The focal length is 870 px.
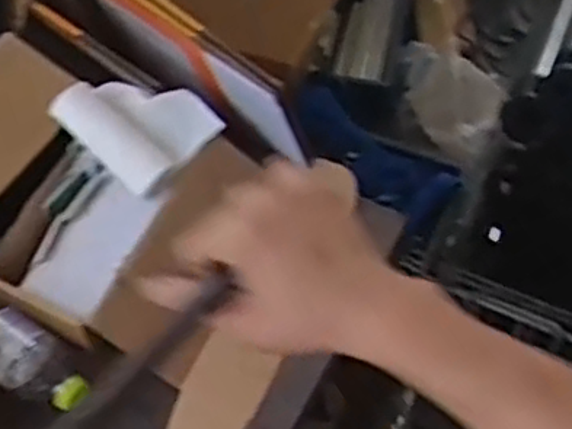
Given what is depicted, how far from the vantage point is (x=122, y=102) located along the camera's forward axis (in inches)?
37.07

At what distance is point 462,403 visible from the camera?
0.442 metres

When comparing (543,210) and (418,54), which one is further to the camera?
(418,54)

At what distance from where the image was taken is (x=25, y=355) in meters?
0.849

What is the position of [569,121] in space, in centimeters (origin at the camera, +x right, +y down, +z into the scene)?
(34.5, -11.3, 105.3)

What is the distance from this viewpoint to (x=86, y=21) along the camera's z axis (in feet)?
3.371

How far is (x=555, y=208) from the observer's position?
47.54 inches

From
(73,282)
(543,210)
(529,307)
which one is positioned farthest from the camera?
(543,210)

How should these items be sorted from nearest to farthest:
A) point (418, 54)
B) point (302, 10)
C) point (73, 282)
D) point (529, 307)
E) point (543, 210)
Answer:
point (73, 282) < point (529, 307) < point (543, 210) < point (302, 10) < point (418, 54)

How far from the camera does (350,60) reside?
2.011 metres

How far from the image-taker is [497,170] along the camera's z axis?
4.050 ft

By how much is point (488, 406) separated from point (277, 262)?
128mm

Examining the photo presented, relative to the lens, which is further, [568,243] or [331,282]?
[568,243]

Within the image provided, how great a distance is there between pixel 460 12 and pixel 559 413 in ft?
6.426

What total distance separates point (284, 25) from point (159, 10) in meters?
0.829

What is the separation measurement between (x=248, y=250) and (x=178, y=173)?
0.495 meters

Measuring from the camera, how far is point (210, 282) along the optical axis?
471mm

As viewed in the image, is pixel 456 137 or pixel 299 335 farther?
pixel 456 137

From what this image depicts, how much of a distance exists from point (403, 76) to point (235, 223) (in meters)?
1.523

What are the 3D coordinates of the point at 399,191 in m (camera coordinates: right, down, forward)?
(0.230, -0.048, 1.763)

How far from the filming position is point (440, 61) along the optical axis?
6.139 feet

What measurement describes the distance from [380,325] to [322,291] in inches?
1.34

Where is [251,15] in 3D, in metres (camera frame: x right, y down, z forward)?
(-0.072, -0.410, 1.772)
